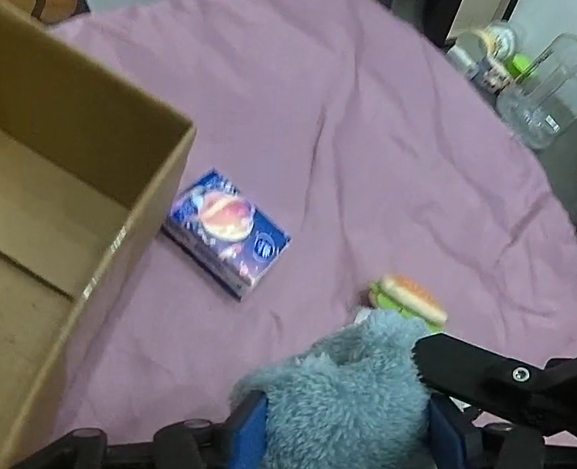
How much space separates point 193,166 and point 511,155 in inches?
15.74

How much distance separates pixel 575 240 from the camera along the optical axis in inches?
21.80

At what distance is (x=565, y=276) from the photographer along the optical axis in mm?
503

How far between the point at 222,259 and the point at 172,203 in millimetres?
47

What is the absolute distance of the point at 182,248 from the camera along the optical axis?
1.032ft

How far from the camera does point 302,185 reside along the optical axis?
387 millimetres

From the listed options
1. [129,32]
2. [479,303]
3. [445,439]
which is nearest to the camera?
[445,439]

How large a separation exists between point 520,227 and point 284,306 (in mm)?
319

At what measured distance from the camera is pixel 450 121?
1.750ft

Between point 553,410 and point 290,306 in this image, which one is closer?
point 553,410

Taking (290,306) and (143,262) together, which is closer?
(143,262)

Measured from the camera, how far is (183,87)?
38.1cm

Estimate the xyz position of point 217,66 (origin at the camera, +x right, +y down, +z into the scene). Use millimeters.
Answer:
(-63, -144, 410)

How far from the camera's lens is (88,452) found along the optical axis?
83 mm

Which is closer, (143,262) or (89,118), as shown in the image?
(89,118)

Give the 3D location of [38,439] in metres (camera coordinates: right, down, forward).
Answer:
(-0.113, 0.085, 0.187)

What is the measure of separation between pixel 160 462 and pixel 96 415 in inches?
7.25

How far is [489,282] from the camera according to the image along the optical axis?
0.436m

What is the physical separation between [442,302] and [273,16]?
0.324 metres

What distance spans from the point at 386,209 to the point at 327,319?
0.415ft

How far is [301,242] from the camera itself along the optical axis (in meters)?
0.355

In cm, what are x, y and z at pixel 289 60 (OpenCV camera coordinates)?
(-0.2, -16.4, 45.3)

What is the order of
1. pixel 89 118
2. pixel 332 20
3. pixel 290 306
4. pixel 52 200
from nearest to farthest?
1. pixel 89 118
2. pixel 52 200
3. pixel 290 306
4. pixel 332 20
